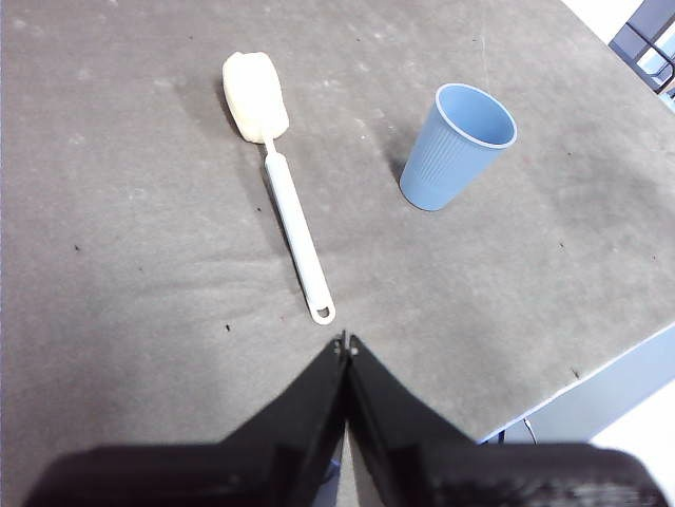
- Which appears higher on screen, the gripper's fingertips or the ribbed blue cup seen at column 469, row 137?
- The ribbed blue cup seen at column 469, row 137 is higher in the frame.
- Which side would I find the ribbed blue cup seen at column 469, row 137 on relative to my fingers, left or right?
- Right, that's it.
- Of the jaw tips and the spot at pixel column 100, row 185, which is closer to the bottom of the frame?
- The jaw tips are closer to the bottom edge than the spot at pixel column 100, row 185.
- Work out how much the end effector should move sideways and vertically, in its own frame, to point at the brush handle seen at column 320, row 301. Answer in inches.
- You'd move 0.8in to the left and 3.9in down.
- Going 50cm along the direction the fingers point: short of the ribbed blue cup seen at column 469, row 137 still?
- No
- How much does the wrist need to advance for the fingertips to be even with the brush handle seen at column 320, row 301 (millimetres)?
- 232mm.
